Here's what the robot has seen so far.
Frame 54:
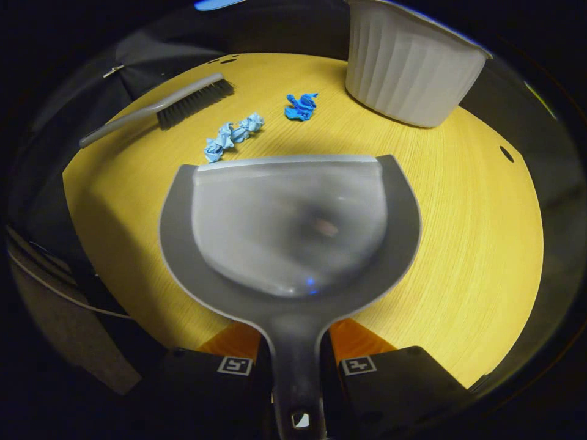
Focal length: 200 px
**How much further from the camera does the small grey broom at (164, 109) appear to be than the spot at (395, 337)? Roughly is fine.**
9 cm

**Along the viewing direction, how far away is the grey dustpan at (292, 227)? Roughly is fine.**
17 cm

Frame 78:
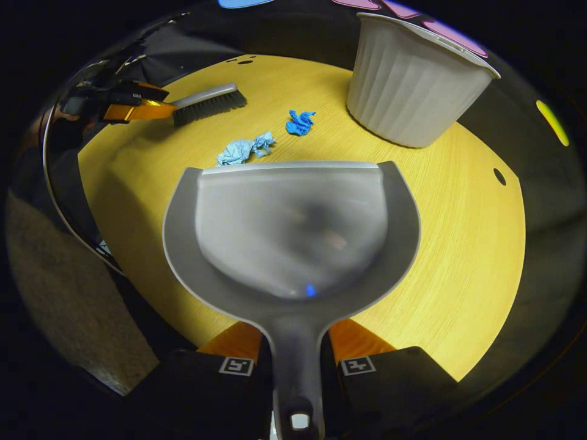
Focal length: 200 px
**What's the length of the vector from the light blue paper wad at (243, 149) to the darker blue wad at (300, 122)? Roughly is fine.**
10 cm

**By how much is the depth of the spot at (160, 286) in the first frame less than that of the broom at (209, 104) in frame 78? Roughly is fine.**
13 cm

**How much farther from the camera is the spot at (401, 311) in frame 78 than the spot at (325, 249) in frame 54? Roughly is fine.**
3 cm

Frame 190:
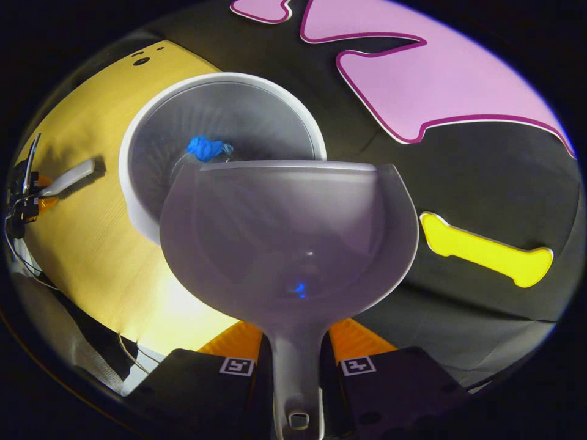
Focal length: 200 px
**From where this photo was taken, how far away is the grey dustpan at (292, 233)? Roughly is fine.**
16 cm

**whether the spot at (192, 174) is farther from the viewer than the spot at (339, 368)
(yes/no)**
Yes

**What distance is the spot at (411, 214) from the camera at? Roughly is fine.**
14 cm

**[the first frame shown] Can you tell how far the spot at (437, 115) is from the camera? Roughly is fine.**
18 cm

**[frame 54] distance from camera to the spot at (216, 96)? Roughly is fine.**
26 cm

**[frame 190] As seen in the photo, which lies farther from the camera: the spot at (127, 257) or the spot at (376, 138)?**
The spot at (127, 257)

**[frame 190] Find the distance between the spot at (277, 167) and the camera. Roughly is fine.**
17 cm

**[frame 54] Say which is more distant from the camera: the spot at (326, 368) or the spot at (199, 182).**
The spot at (199, 182)

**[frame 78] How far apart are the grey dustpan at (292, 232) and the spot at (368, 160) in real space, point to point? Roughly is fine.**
19 cm

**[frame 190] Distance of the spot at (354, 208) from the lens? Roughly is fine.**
17 cm

